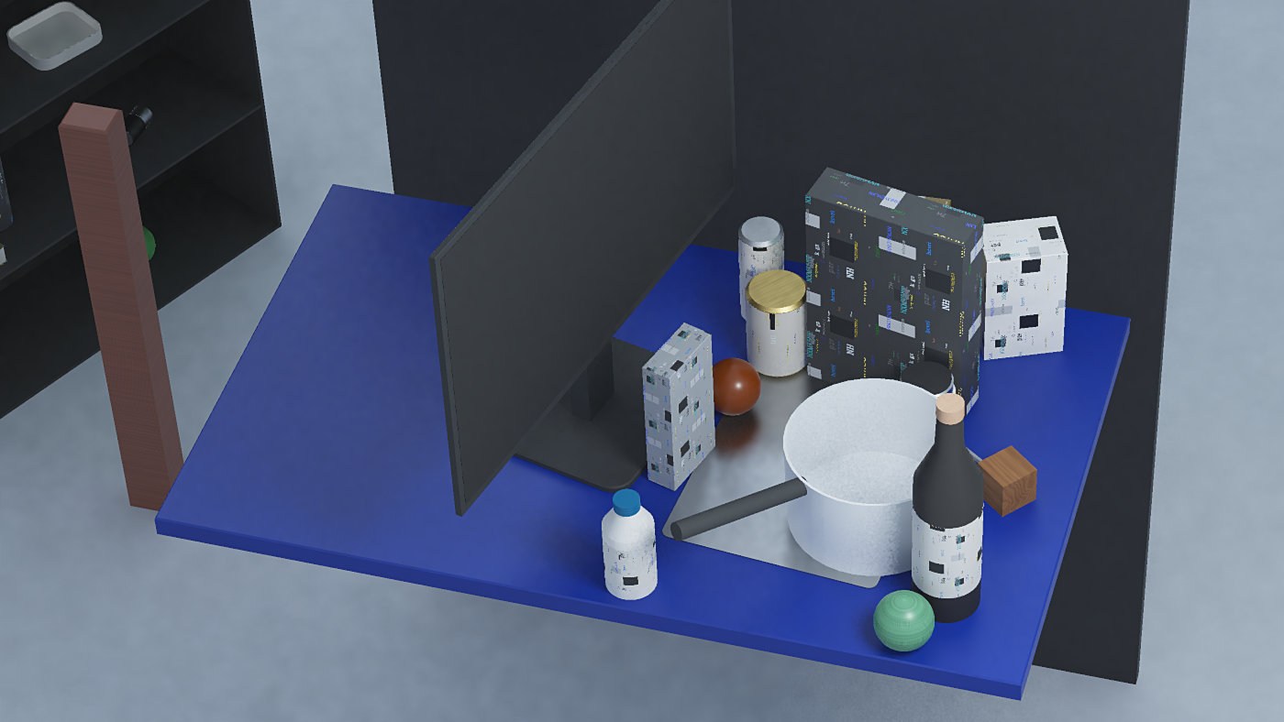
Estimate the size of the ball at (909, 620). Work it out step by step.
True size: about 6.5 cm
Opposite edges: (873, 620), (934, 620)
Size in pixels = 934 - 873 = 61 px
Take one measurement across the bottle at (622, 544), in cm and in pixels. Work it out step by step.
True size: about 5.7 cm
Opposite edges: (602, 546), (654, 543)
Size in pixels = sqrt((654 - 602)^2 + (546 - 543)^2) = 52 px
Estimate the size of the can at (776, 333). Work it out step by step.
True size: about 12.6 cm
Opposite edges: (775, 269), (777, 376)
Size in pixels = sqrt((777 - 775)^2 + (376 - 269)^2) = 107 px
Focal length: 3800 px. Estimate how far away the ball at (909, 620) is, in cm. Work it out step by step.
Depth = focal length * true size / size in pixels = 3800 * 6.5 / 61 = 404.9 cm
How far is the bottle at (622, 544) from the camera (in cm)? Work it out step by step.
Depth = focal length * true size / size in pixels = 3800 * 5.7 / 52 = 416.5 cm
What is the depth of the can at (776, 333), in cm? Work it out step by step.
Depth = focal length * true size / size in pixels = 3800 * 12.6 / 107 = 447.5 cm
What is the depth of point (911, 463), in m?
4.337
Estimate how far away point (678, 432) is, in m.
4.273
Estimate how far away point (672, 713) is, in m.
5.257
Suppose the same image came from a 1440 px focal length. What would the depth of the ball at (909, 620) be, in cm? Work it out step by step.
Depth = focal length * true size / size in pixels = 1440 * 6.5 / 61 = 153.4 cm
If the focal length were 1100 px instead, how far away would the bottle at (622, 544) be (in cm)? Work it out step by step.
Depth = focal length * true size / size in pixels = 1100 * 5.7 / 52 = 120.6 cm
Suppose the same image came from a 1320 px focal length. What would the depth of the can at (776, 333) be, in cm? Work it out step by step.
Depth = focal length * true size / size in pixels = 1320 * 12.6 / 107 = 155.4 cm
